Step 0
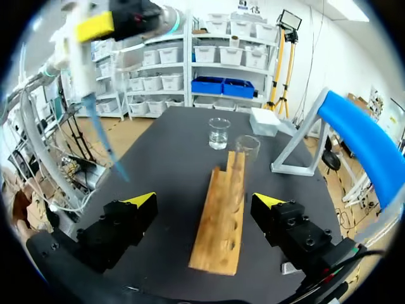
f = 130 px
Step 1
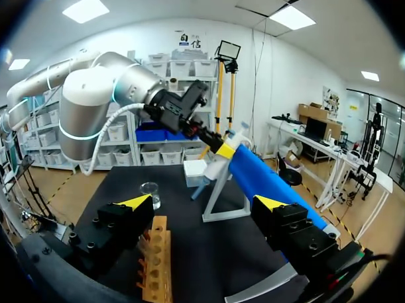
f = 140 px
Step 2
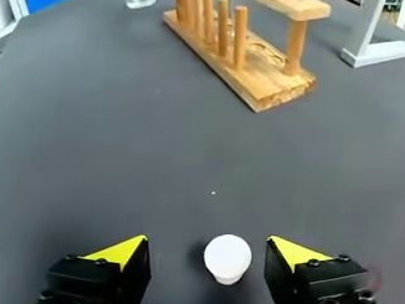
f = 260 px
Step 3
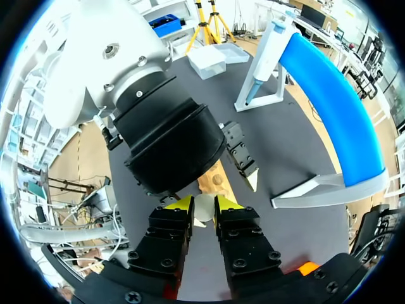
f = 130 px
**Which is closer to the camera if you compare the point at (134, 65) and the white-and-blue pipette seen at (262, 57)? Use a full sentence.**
The point at (134, 65) and the white-and-blue pipette seen at (262, 57) differ in depth, and the closer of them is the point at (134, 65).

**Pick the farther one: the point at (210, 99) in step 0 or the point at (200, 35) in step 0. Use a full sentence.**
Of the pair the point at (210, 99) in step 0 and the point at (200, 35) in step 0, the one farther out is the point at (210, 99) in step 0.

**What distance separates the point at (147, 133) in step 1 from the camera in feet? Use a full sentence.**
Looking through the camera, the point at (147, 133) in step 1 is about 5.7 ft away.

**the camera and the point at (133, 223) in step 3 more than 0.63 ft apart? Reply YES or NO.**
YES.

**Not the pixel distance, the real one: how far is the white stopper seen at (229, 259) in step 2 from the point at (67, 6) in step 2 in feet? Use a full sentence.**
As the crow flies, the white stopper seen at (229, 259) in step 2 to the point at (67, 6) in step 2 is 2.2 ft.

